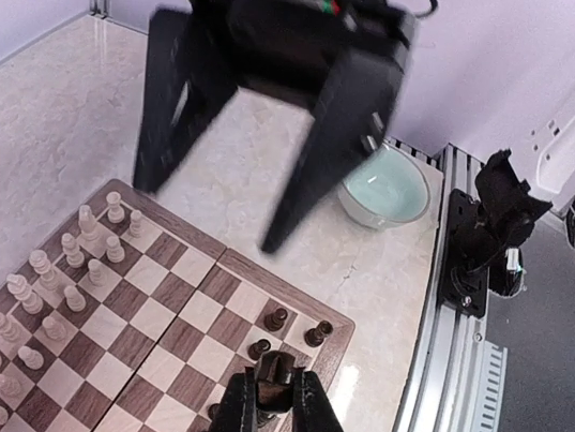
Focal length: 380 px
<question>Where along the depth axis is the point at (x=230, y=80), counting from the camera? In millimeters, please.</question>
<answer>Maybe 174 mm.</answer>
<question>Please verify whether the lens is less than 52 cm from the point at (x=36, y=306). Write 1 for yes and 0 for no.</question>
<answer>1</answer>
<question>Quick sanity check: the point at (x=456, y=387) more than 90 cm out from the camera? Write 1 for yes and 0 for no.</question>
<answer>0</answer>
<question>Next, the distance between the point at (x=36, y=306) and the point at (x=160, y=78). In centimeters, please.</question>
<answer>Close to 24.0 cm.</answer>
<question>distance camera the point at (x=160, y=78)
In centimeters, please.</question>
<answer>13.5 cm from the camera.</answer>
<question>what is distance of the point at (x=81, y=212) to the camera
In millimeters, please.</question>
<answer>The depth is 294 mm.</answer>
